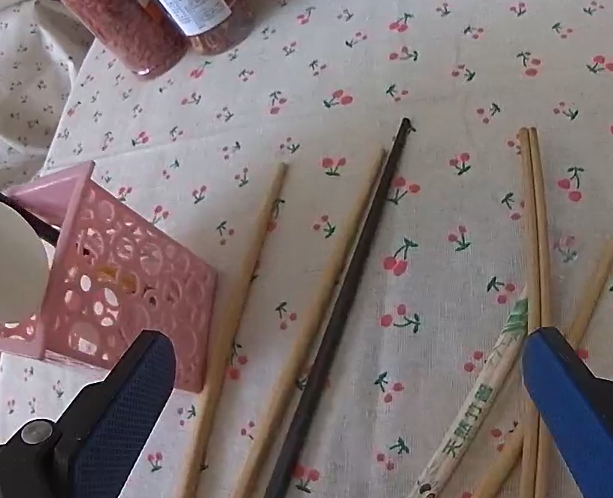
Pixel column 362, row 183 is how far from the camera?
22.7 cm.
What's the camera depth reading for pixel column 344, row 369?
19.6 cm, roughly.
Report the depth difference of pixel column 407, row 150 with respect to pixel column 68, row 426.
I'd say 14.6 cm.
